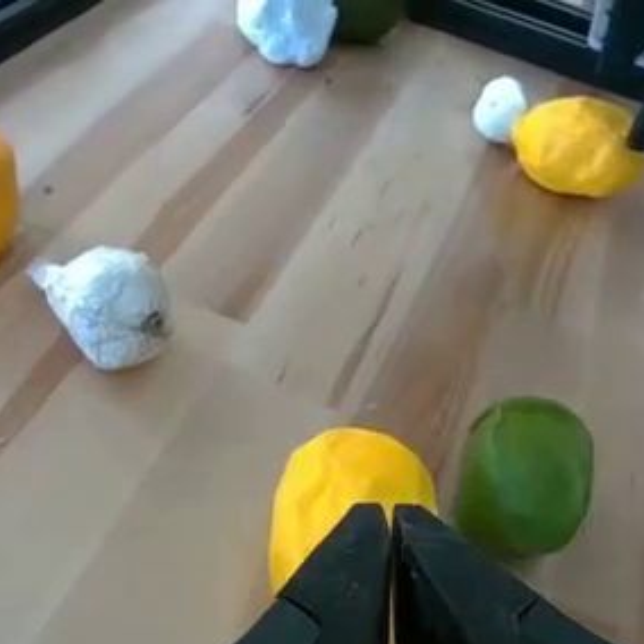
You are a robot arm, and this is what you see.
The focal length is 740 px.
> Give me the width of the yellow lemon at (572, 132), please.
54 mm.
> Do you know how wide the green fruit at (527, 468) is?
39 mm.
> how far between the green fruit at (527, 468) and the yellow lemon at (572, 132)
224 mm.
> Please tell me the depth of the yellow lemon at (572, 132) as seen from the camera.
367 mm.
